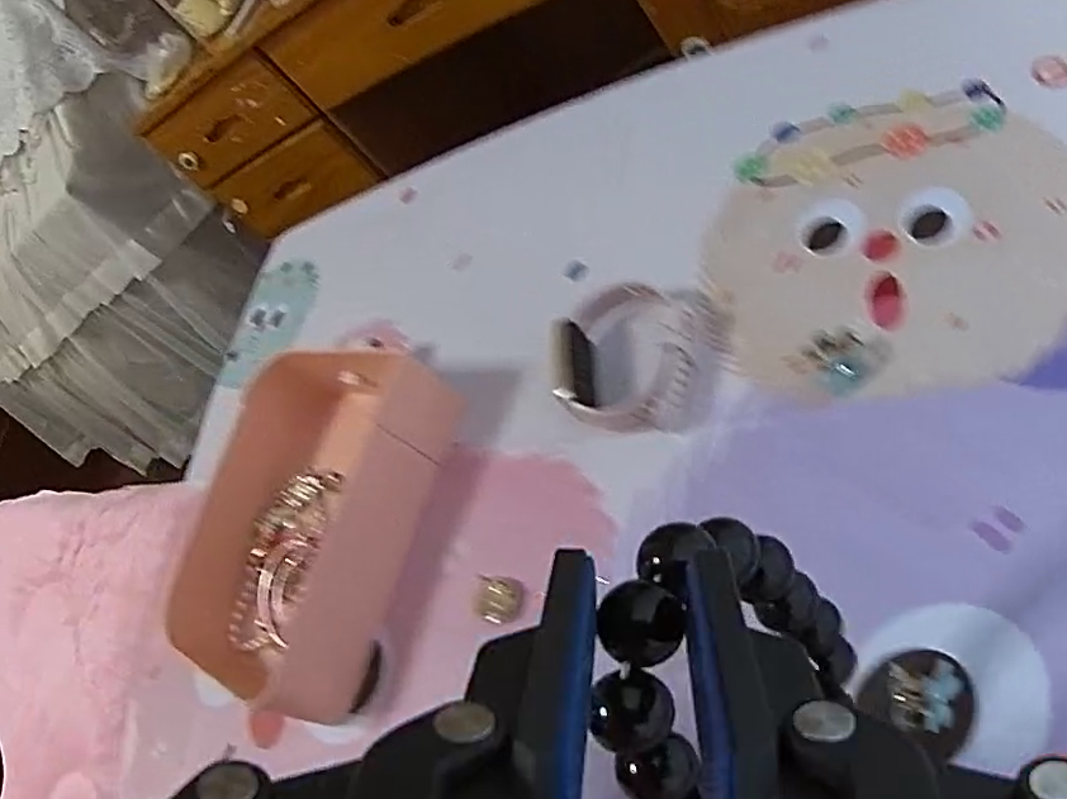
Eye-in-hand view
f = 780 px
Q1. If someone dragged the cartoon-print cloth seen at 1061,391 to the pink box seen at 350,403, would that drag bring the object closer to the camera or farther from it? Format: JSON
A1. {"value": "farther"}

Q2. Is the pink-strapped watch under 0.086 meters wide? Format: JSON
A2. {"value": true}

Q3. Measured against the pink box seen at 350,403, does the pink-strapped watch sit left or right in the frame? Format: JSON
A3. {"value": "right"}

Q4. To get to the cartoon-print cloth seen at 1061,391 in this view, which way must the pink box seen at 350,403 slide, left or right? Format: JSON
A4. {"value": "right"}

